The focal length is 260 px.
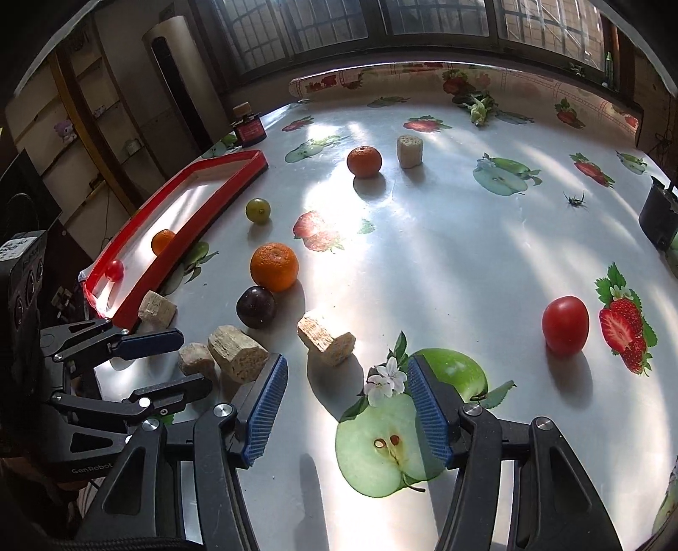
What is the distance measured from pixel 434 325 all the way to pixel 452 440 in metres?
0.088

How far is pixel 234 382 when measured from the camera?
0.153 m

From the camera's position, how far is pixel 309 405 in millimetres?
136

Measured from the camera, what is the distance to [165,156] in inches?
59.01

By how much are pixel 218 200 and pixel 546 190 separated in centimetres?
36.6

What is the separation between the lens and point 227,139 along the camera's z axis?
1.513 ft

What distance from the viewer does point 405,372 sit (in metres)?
0.136

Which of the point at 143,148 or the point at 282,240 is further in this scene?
the point at 143,148

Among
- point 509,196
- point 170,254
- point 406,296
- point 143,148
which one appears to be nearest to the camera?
point 406,296

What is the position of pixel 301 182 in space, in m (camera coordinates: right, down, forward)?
(-0.052, -0.128, 0.283)

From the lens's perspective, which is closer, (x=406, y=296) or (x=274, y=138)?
(x=406, y=296)

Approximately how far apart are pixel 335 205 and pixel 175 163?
216.8 cm

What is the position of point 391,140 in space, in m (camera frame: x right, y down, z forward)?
(0.062, -0.204, 0.306)

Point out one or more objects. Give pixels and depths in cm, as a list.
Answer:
- red tomato [566, 325]: 10.2 cm

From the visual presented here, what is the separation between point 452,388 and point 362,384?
0.197 feet

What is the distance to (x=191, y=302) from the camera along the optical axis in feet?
0.679

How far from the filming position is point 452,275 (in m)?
0.165

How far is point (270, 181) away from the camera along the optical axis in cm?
30.6
